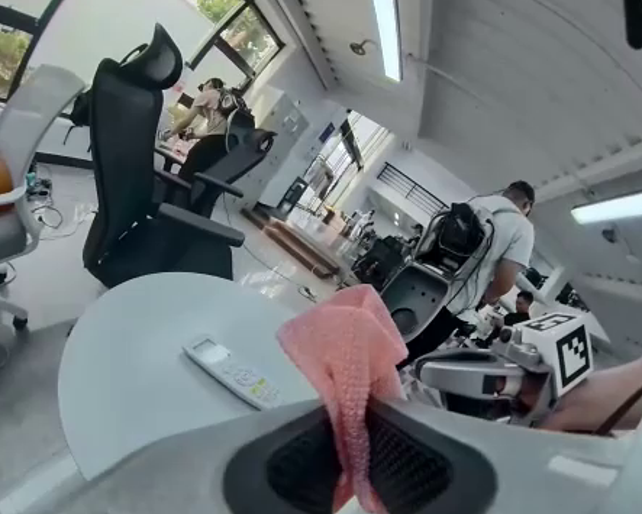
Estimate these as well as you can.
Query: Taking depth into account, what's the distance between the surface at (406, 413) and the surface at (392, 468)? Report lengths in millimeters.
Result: 26 mm
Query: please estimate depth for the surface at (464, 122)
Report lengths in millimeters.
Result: 2349 mm
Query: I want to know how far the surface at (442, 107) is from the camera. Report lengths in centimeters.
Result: 243 cm
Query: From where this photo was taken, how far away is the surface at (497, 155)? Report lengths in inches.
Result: 92 in
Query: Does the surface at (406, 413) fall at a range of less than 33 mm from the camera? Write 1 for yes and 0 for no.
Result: 0
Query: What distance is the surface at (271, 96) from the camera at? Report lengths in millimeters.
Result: 2801 mm
